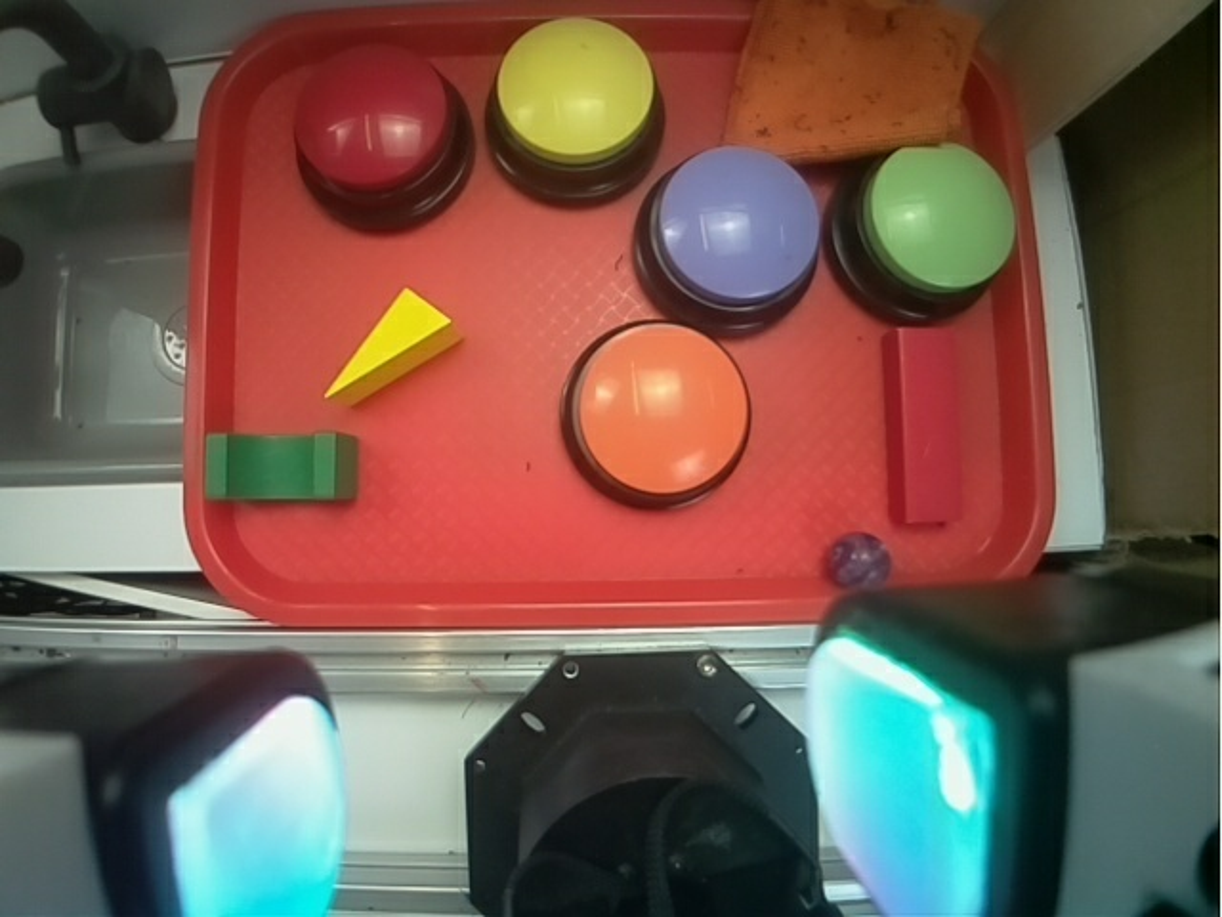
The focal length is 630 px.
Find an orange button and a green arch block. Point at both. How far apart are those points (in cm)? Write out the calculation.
Orange button: at (657, 407), depth ≈ 26.4 cm
Green arch block: at (279, 467), depth ≈ 27.8 cm
Gap across the image ≈ 16.8 cm
Depth gap = 27.8 - 26.4 = 1.4 cm
Straight-line distance = √(gap across the image² + depth gap²) = √(16.8² + 1.4²) = 16.9 cm
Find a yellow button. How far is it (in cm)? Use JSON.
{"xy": [575, 92], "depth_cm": 26.8}
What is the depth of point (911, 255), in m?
0.27
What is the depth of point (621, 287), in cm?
29.9
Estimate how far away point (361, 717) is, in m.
0.28
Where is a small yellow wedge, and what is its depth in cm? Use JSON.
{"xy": [390, 348], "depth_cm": 27.0}
